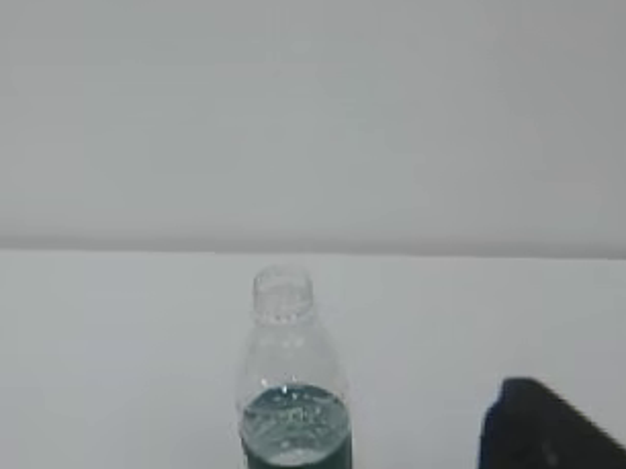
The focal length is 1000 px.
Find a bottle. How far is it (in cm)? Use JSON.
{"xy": [293, 420], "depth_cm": 50.4}
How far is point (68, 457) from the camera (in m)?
0.632
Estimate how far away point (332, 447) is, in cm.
51.0
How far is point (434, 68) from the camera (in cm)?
69.7
